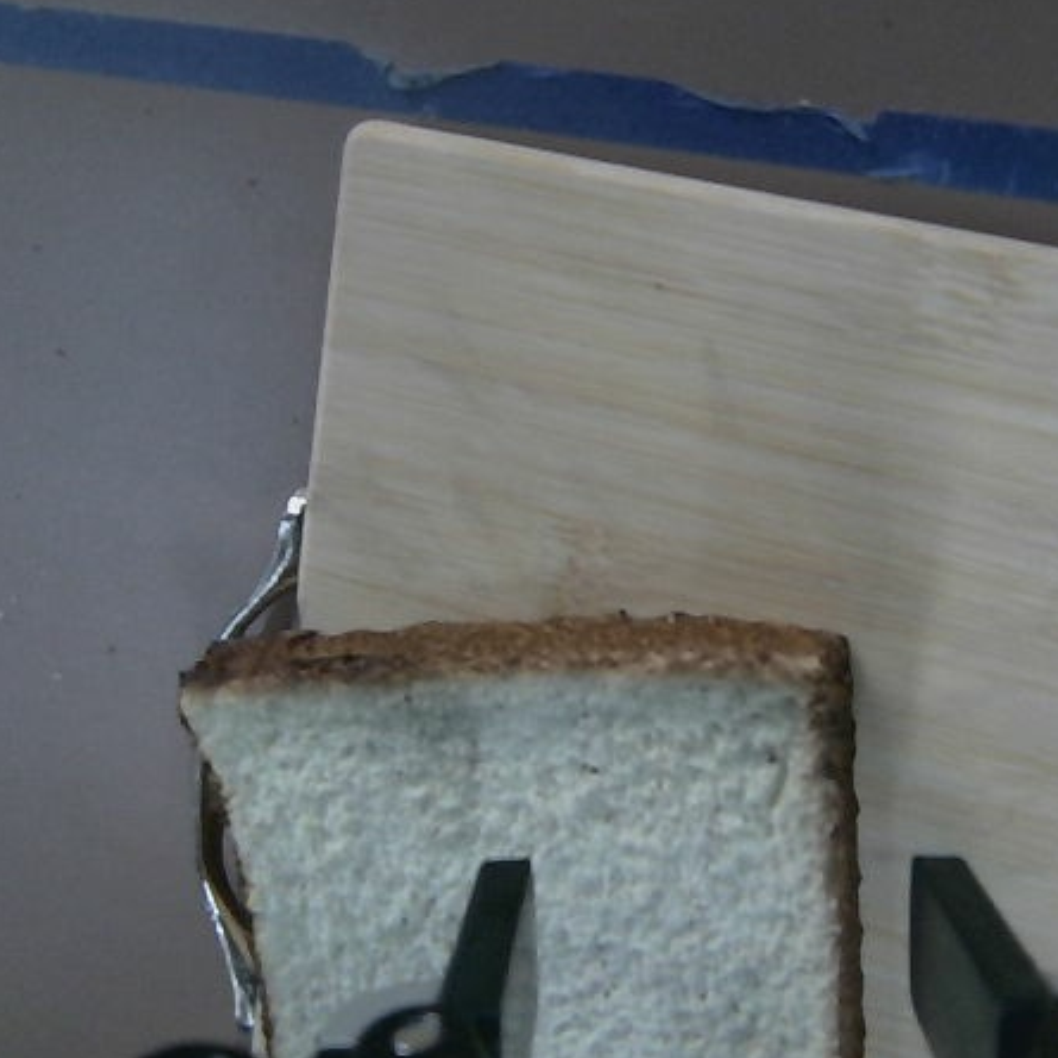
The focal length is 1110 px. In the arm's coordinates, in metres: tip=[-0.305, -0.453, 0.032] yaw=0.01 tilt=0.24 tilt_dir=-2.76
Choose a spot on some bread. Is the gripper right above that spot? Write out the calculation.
Bread: at (666, 757)
Spot straight below the gripper: (727, 884)
Gap right in the image ≈ -0.009 m
Gap up in the image ≈ 0.020 m
Image right, in the arm's axes = (cos(yaw), sin(yaw)) = (cos(0.01), sin(0.01)) = (1.000, 0.010)
Image up, in the arm's axes = (-sin(yaw), cos(yaw)) = (-0.010, 1.000)
Move = gap right · image right + gap up · image up = -0.009 · (1.000, 0.010) + 0.020 · (-0.010, 1.000) = (-0.009, 0.020) m
Goal = tip + move = (-0.305, -0.453) + (-0.009, 0.020) = (-0.314, -0.433) m
Length of the move = √((-0.009)² + 0.020²) = 0.022 m
Lined up (within 0.02 m)? 0.022 ≥ 0.02, so no
